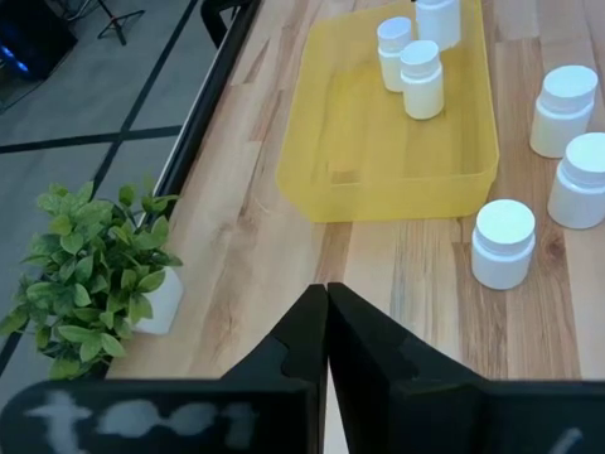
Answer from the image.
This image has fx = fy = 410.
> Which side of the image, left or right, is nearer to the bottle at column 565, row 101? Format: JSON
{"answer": "right"}
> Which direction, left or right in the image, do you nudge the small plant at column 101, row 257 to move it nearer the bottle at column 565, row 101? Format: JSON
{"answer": "right"}
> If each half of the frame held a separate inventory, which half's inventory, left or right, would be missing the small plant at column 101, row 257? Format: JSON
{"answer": "right"}
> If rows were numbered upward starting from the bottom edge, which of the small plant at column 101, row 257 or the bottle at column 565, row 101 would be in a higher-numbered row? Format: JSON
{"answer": "the bottle"}
